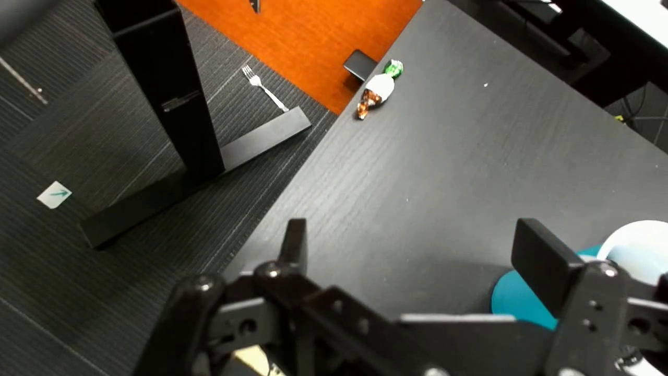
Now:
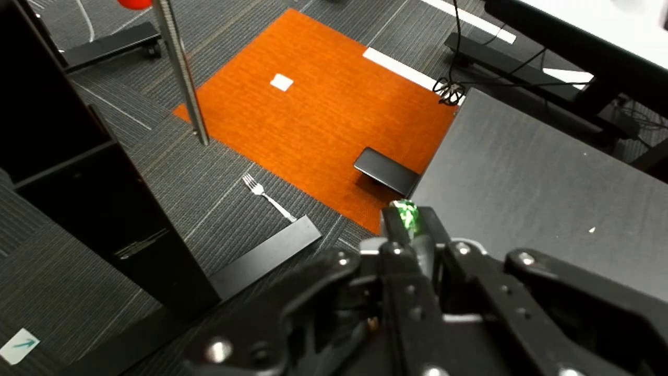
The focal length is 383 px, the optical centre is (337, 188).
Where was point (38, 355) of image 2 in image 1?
[72, 203]
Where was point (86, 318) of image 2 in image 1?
[109, 178]
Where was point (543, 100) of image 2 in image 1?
[523, 19]
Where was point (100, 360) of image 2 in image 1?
[126, 208]
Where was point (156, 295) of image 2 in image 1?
[180, 153]
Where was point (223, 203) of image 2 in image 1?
[224, 90]
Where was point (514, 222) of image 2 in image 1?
[441, 76]
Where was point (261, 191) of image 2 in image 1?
[258, 82]
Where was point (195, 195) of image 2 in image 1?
hidden
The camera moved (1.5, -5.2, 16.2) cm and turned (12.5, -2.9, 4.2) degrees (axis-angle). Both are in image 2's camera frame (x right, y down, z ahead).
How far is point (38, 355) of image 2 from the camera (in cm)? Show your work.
Same point in image 1: (72, 203)
Lens distortion: small
Without the rotation = (72, 203) rotated by (-12.5, 2.9, -4.2) degrees = (95, 306)
Disparity in x = 95 − 38 = 57 px
Pixels from centre = 95 − 337 = -242 px
Depth = (focal length × move right − pixels from centre × move ahead) ÷ disparity = (383 × 1.5 − (-242) × 16.2) ÷ 57 = (574.5 − (-3920.4)) ÷ 57 = 4494.9 ÷ 57 = 78.9 cm
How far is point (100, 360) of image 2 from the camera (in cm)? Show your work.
Same point in image 1: (126, 208)
Lens distortion: small
Without the rotation = (126, 208) rotated by (-12.5, 2.9, -4.2) degrees = (148, 308)
Disparity in y = 308 − 360 = -52 px
Pixels from centre = 308 − 188 = 120 px
Depth = (focal length × move down − pixels from centre × move ahead) ÷ disparity = (383 × (-5.2) − 120 × 16.2) ÷ (-52) = (-1991.6 − 1944) ÷ (-52) = -3935.6 ÷ (-52) = 75.7 cm
